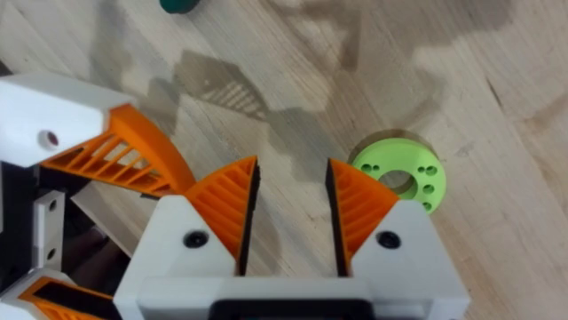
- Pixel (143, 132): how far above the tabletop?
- About 17.0 centimetres.
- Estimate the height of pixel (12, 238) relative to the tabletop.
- About 17.9 centimetres.
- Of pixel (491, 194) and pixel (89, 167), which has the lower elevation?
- Pixel (491, 194).
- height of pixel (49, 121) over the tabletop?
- About 18.1 centimetres.
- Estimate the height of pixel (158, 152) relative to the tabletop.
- About 17.0 centimetres.
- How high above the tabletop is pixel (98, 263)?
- About 1.7 centimetres.
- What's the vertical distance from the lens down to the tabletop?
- About 30.6 centimetres.
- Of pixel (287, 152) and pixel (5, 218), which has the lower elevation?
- Pixel (287, 152).
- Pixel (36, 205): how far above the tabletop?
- About 16.2 centimetres.
